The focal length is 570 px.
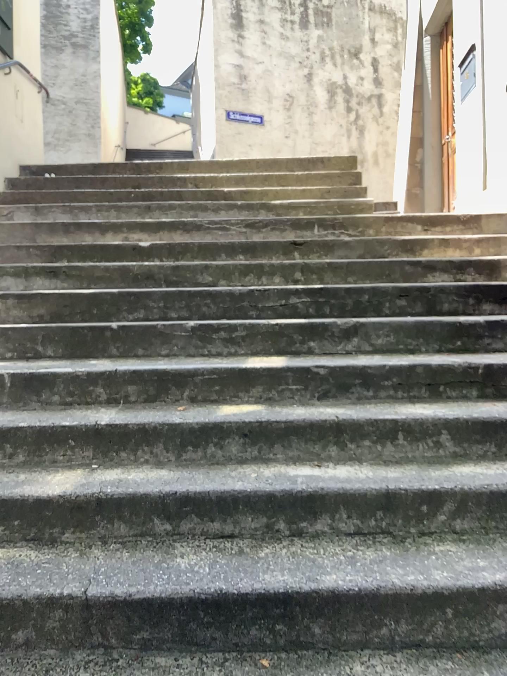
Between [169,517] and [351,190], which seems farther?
[351,190]

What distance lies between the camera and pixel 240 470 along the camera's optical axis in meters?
1.91

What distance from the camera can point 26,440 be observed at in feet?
6.82

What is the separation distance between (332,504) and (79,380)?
1.22 m

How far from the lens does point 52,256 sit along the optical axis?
346 cm

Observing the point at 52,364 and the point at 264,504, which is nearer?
the point at 264,504

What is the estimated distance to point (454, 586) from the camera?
1445 millimetres

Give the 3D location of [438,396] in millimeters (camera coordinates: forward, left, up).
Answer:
(2266, -733, -240)

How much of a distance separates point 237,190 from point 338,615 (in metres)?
3.54

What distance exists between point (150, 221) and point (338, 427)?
235 centimetres

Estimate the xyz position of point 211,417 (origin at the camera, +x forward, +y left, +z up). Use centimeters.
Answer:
(214, 16, -31)

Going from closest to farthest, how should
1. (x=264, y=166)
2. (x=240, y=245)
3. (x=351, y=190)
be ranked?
(x=240, y=245) → (x=351, y=190) → (x=264, y=166)

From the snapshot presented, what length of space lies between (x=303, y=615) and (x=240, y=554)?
249 millimetres

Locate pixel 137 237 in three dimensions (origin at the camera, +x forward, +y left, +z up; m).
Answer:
(3.65, 0.75, 0.63)

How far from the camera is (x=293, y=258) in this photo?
3.34 meters

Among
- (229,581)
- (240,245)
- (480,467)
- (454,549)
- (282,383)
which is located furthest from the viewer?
(240,245)

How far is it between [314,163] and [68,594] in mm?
4094

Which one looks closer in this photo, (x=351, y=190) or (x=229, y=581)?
(x=229, y=581)

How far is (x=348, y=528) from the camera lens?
5.64 feet

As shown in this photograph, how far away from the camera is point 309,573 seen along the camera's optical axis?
150 centimetres

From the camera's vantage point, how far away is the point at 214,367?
248cm

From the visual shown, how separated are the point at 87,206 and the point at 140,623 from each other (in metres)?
3.35

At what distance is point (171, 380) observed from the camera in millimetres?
2408
